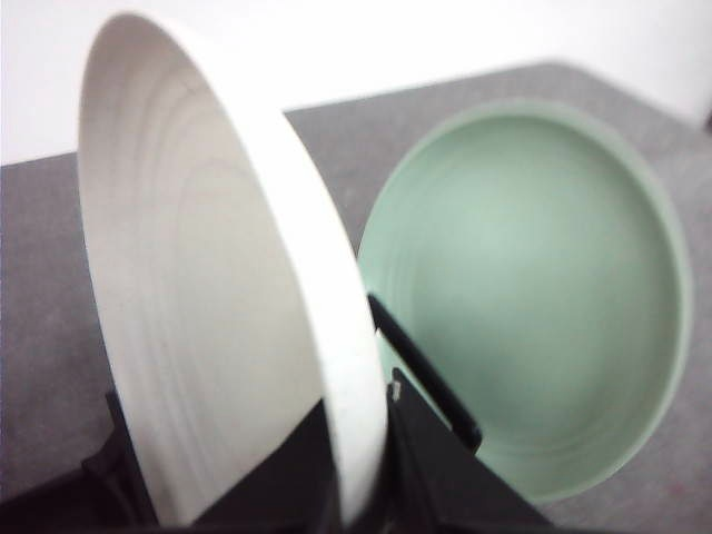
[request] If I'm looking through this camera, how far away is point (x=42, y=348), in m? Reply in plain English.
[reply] From the lens, point (x=42, y=348) is about 0.35 metres away.
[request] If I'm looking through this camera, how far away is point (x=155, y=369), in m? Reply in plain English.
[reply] From the lens, point (x=155, y=369) is about 0.23 metres away.
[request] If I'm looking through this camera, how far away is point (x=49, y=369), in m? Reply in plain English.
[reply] From the lens, point (x=49, y=369) is about 0.34 metres away.
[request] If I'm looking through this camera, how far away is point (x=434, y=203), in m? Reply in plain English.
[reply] From the lens, point (x=434, y=203) is about 0.32 metres away.
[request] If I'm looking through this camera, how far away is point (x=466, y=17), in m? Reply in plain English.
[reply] From the lens, point (x=466, y=17) is about 0.68 metres away.
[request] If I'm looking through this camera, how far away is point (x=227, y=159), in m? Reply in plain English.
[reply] From the lens, point (x=227, y=159) is about 0.15 metres away.
